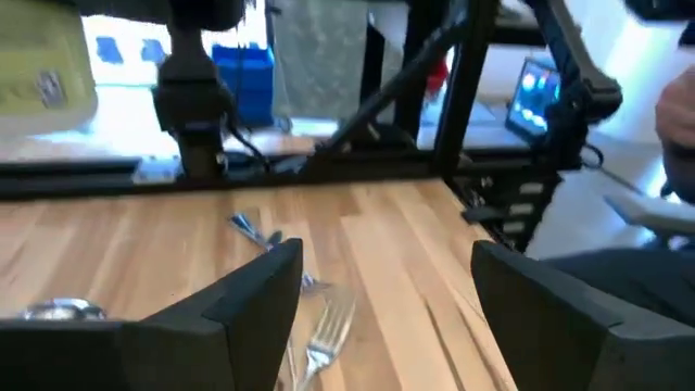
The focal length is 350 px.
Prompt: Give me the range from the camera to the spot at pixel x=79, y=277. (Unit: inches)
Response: 13.0 in

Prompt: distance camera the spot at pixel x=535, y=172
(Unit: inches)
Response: 23.7 in

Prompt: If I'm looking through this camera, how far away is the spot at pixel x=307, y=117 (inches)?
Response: 83.9 in

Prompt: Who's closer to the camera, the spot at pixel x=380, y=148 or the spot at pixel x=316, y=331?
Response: the spot at pixel x=316, y=331

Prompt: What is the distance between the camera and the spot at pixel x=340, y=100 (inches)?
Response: 83.1 in

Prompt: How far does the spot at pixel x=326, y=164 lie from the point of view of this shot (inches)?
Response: 19.8 in

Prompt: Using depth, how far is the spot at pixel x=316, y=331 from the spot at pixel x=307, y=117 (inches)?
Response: 76.2 in

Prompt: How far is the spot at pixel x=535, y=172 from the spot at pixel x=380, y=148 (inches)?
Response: 10.8 in

